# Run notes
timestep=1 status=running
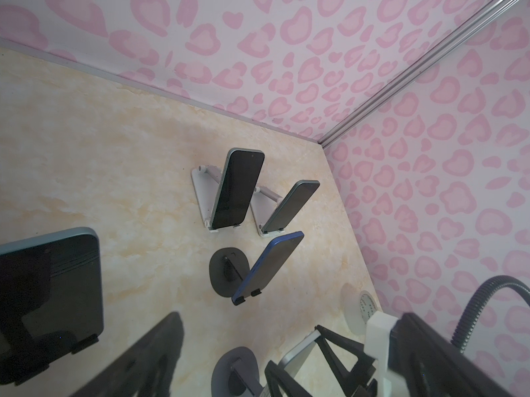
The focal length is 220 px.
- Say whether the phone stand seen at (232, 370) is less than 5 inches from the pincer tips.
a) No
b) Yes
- a
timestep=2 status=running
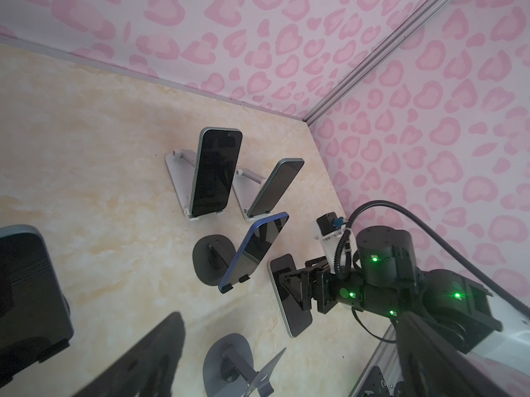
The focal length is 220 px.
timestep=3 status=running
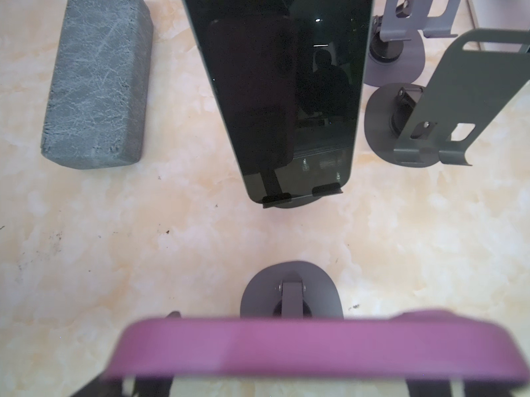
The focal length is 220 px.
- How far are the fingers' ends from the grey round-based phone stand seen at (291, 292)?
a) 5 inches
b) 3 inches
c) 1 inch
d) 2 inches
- b
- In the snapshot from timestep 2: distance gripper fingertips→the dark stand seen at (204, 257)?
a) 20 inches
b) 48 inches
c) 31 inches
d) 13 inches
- d
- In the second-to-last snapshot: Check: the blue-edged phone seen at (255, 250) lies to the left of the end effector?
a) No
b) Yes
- b
